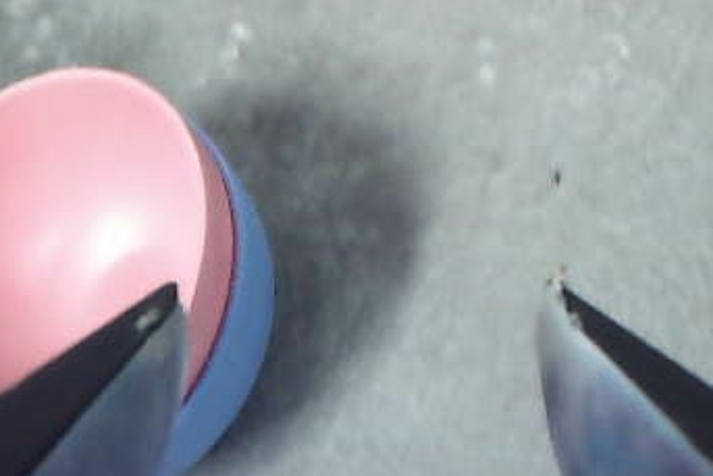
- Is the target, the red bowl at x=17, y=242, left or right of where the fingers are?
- left
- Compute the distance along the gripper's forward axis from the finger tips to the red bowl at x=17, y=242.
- 20.7 centimeters
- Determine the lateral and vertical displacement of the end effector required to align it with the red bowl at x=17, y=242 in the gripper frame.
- 13.3 centimeters left, 10.1 centimeters down
